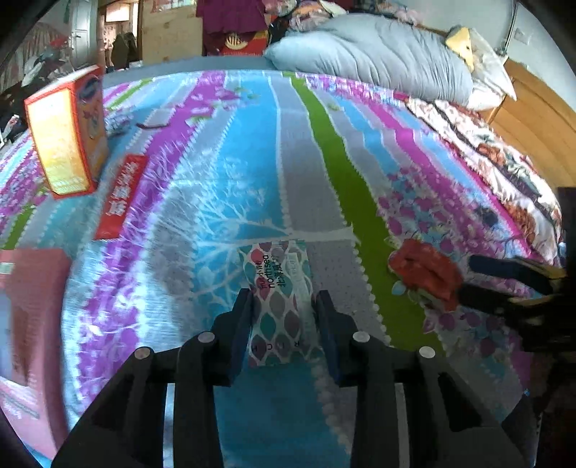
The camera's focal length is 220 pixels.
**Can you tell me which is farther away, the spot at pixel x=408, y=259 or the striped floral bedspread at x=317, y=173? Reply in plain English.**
The striped floral bedspread at x=317, y=173 is further.

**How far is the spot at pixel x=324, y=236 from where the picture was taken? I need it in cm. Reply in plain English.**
It's 19.3 cm away.

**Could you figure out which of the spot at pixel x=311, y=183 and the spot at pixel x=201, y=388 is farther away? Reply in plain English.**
I'd go with the spot at pixel x=311, y=183.

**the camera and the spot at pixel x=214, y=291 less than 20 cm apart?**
Yes.

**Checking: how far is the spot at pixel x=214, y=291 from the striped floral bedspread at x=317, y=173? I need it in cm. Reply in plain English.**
Estimated: 17.8 cm.

